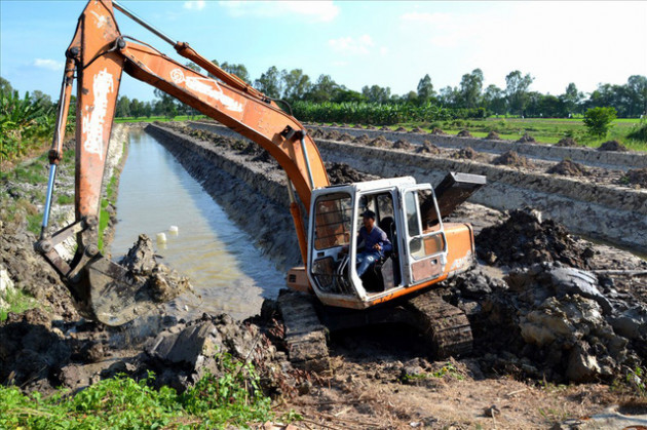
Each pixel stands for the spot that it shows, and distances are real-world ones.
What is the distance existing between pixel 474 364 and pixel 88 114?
5.33 meters

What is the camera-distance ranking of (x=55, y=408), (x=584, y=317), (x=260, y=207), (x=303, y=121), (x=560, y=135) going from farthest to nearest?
(x=303, y=121), (x=560, y=135), (x=260, y=207), (x=584, y=317), (x=55, y=408)

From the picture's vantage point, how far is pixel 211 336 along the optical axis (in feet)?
17.1

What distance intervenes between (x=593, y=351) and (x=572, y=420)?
5.64 feet

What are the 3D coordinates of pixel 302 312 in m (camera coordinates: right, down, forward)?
(-0.27, 1.26, 6.20)

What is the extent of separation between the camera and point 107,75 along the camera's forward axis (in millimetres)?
5281

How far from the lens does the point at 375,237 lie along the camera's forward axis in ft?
19.9

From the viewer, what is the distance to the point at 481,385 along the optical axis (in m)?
5.42

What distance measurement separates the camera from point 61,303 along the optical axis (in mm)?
8312

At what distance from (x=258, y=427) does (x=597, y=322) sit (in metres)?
4.11

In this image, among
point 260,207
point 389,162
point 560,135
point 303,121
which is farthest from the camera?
point 303,121

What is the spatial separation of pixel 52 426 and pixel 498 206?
50.7 ft

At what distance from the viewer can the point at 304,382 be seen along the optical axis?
17.8 ft

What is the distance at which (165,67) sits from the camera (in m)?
5.70

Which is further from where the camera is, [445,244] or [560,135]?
[560,135]

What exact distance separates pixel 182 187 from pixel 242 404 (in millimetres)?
22675

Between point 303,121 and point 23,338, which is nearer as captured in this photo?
point 23,338

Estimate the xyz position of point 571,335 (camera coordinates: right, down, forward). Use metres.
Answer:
(2.88, 1.39, 5.58)

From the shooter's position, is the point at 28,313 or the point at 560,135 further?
the point at 560,135

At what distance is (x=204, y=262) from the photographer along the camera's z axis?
41.1 ft

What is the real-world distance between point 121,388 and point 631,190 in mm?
13936

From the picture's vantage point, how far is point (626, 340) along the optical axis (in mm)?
5492

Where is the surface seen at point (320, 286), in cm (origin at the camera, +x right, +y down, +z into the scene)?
(-3, 91, 610)
